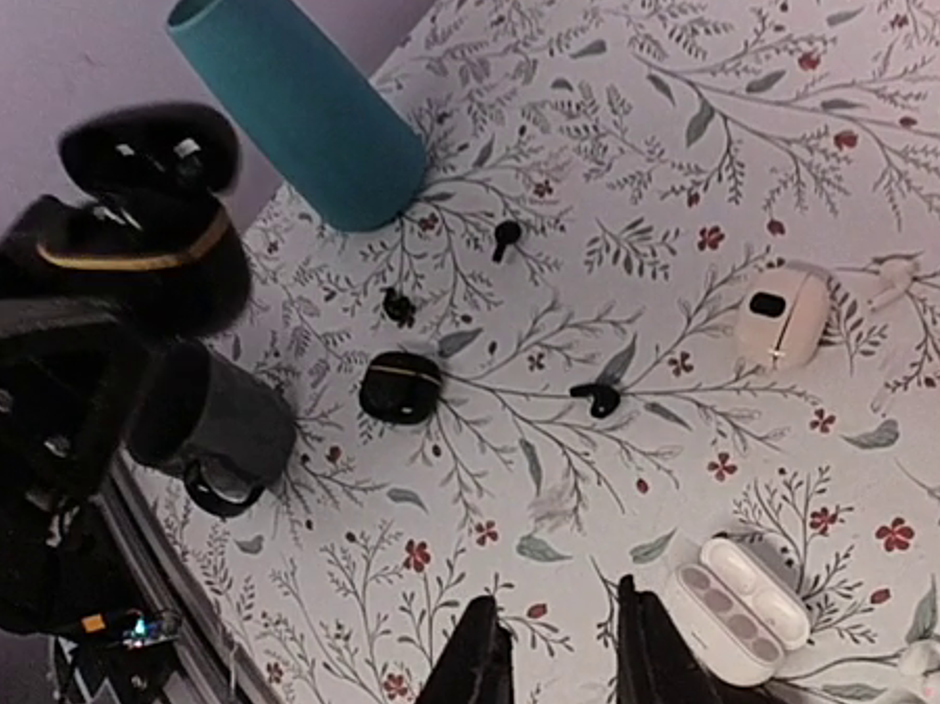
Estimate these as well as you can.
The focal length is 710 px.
How far would my fingertips travel in a straight line to get to the small black earbud @ (606, 397), in cm?
28.2 cm
